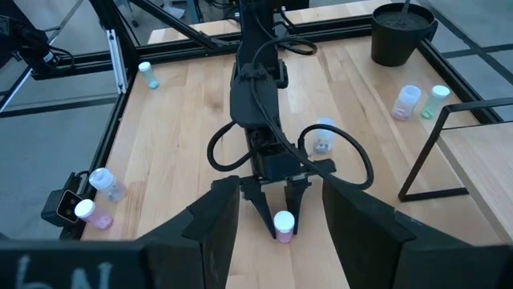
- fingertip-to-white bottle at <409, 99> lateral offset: 0.26 m to the right
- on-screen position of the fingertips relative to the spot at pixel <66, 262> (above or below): above
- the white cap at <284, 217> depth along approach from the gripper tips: 0.19 m
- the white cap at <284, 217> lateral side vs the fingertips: right
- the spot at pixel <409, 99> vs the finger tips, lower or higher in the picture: higher
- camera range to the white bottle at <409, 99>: 0.46 m
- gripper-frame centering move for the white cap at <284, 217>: 0.03 m to the right; 0.16 m down
